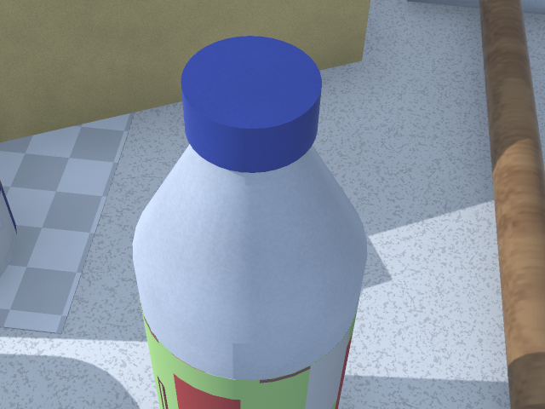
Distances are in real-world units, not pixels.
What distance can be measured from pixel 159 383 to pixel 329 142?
0.688ft

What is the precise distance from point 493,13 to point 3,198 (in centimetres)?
29.1

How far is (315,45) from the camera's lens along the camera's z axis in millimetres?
438

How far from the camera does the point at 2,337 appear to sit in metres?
0.335

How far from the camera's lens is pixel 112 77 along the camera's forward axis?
404 mm

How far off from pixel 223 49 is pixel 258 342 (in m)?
0.070

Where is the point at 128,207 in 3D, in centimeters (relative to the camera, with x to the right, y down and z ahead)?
(-7.1, 0.1, 38.3)

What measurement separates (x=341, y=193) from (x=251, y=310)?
0.039m

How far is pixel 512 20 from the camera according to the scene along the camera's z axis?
44.8 cm

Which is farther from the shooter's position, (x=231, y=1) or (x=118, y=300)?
(x=231, y=1)

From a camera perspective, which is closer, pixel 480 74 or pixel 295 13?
pixel 295 13

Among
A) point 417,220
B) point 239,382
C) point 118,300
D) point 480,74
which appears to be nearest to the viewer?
point 239,382

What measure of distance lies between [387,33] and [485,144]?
0.103 meters

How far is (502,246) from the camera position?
0.352m

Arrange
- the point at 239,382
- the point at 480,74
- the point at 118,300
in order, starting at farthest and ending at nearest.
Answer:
the point at 480,74
the point at 118,300
the point at 239,382

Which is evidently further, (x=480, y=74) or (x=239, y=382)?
(x=480, y=74)

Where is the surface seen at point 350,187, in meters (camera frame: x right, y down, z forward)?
(0.039, -0.009, 0.396)

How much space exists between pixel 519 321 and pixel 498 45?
0.589ft

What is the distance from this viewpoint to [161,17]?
38.8 cm

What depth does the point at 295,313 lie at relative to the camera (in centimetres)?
18.9

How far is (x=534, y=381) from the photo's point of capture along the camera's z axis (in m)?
0.301

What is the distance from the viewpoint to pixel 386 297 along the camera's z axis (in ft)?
1.158

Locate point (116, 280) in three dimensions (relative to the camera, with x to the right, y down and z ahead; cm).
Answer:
(-7.1, 3.4, 35.5)
